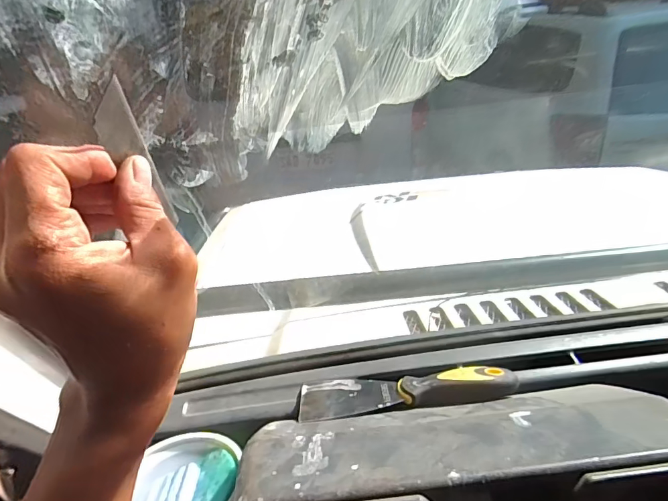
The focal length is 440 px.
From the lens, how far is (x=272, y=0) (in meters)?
0.151

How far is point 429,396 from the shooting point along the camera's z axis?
413 mm

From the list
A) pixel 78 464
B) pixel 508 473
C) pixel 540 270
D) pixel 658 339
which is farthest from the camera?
pixel 540 270

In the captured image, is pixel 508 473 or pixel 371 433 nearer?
pixel 508 473

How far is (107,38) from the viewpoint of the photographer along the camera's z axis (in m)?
0.153

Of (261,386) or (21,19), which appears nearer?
(21,19)

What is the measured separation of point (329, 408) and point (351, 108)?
29.9 centimetres

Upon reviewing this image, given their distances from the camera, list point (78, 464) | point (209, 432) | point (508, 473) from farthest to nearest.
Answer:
point (209, 432) → point (508, 473) → point (78, 464)

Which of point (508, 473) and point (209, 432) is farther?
point (209, 432)

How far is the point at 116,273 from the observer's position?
0.539 ft

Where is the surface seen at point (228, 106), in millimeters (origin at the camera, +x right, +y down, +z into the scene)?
(-45, -61, 189)

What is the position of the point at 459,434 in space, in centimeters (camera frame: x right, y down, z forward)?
(9.3, 13.6, 32.8)

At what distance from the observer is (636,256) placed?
0.635 m

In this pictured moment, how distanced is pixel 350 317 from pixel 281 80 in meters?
0.562

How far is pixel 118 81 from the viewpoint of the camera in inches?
6.59

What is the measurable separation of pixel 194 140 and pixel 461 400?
1.098ft

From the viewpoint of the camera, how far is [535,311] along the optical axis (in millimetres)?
671

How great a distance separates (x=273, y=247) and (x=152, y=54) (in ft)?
3.486

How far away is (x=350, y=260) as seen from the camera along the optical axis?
1080mm

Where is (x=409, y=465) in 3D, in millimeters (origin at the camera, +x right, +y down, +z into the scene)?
(50, 142, 292)

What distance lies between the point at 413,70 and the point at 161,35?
0.099 m

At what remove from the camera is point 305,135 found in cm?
21.1

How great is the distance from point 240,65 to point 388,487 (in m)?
0.252
